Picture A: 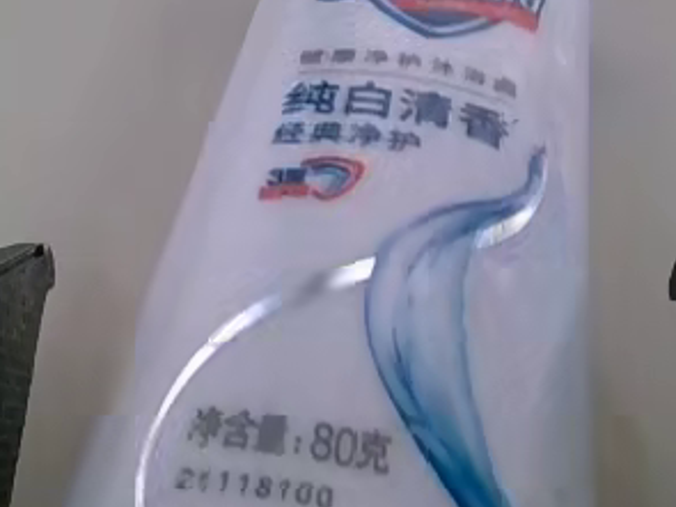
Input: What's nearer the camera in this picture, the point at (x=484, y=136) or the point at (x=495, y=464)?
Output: point at (x=495, y=464)
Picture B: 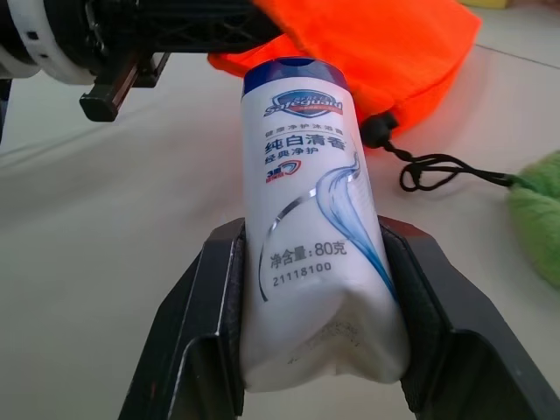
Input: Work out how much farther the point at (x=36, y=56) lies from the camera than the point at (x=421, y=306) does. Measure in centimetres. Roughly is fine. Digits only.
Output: 8
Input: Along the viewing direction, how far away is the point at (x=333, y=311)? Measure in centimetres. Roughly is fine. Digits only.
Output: 6
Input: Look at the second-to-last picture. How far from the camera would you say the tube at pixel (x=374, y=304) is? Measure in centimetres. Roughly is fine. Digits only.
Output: 8
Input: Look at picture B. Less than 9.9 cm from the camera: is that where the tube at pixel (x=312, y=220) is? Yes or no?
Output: Yes.
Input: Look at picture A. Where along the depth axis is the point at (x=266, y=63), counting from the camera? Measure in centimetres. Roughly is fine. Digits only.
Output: 11
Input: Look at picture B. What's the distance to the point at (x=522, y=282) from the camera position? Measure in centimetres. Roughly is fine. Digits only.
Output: 13
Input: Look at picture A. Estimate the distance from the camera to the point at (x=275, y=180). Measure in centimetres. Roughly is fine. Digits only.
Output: 10
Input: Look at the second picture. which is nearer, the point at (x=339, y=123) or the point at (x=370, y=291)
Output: point at (x=370, y=291)
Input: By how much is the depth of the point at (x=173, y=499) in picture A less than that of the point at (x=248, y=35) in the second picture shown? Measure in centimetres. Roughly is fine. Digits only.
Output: 7
